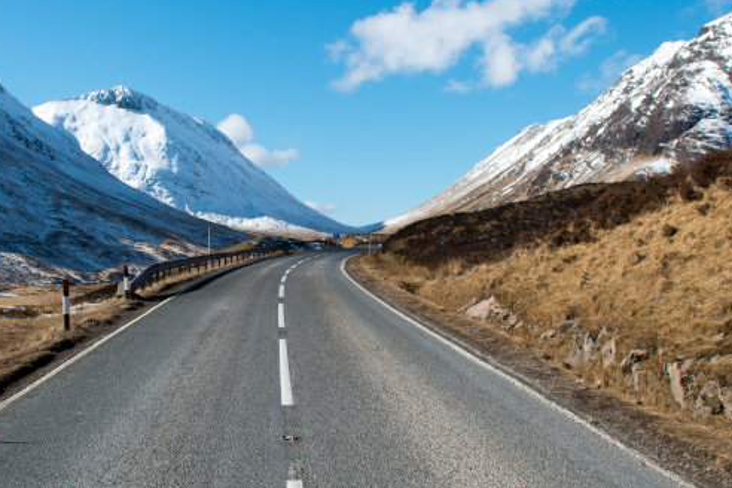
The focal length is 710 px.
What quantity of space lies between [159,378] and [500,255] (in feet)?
56.7

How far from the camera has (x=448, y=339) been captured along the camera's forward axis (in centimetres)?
1387

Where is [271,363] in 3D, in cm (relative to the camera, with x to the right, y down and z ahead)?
(-150, 188, 1098)

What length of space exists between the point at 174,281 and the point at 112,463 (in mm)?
25412

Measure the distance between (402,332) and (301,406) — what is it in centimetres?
668

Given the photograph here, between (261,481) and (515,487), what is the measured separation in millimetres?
2025

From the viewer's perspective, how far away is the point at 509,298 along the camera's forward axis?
16.6m

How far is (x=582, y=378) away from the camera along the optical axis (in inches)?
417

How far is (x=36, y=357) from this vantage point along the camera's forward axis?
440 inches

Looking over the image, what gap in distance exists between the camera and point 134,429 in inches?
279

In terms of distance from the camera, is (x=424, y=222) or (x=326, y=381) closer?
(x=326, y=381)

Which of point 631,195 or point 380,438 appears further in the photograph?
point 631,195

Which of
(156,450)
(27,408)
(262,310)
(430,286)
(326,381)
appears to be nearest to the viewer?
(156,450)

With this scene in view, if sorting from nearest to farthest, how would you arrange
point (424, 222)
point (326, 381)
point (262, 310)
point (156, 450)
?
point (156, 450)
point (326, 381)
point (262, 310)
point (424, 222)

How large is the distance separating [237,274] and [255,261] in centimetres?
1720

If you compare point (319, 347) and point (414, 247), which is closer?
point (319, 347)

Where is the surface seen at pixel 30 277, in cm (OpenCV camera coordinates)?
(-3045, 309, 6120)

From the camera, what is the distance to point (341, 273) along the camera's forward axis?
35.0 meters

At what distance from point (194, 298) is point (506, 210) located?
58.5ft

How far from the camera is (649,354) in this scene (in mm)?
10188

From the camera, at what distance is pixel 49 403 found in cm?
819

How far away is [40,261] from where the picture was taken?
70.5 m

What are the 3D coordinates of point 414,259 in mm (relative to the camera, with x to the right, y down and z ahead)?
(2051, 752, 33017)
